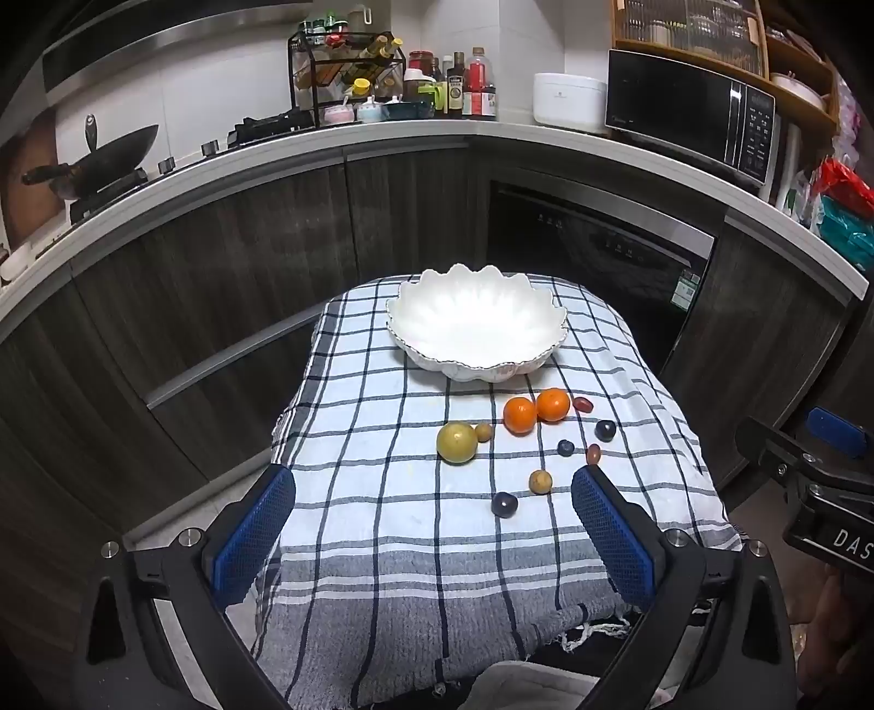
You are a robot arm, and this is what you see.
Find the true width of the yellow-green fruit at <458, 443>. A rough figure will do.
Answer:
47 mm
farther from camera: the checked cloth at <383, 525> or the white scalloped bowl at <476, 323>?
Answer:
the white scalloped bowl
